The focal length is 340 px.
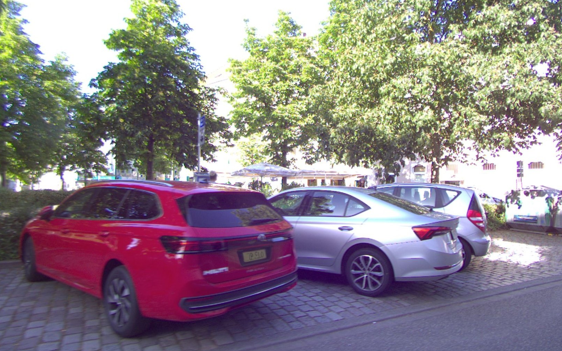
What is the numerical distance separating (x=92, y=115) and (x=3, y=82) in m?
12.1

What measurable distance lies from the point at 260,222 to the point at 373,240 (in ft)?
6.12

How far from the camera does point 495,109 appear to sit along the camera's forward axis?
9073 millimetres

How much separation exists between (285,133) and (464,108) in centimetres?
991

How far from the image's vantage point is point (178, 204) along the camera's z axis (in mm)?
3058

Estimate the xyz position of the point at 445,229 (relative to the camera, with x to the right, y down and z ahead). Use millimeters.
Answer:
(2206, 701, 4577)

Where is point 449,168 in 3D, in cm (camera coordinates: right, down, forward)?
(1523, -62, 3093)

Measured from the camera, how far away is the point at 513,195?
12646 millimetres

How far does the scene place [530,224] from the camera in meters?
12.2

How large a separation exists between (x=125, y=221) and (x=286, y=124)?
18338mm

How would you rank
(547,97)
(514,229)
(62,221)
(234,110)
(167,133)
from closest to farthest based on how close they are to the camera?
1. (62,221)
2. (547,97)
3. (514,229)
4. (167,133)
5. (234,110)

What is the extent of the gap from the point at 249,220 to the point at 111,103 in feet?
35.6

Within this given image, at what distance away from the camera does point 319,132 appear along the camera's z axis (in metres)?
10.8

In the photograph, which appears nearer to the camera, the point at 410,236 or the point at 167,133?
the point at 410,236

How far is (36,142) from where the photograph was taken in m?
22.3

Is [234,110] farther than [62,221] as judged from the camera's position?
Yes

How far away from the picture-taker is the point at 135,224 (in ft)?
10.4

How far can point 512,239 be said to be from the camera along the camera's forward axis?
955cm

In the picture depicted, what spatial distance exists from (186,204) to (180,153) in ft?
33.8

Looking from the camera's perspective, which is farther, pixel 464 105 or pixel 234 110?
pixel 234 110

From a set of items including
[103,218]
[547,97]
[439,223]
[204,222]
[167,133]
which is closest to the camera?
[204,222]

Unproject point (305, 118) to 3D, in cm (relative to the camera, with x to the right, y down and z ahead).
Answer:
(129, -290, 1831)

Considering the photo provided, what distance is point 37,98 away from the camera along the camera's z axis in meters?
21.5
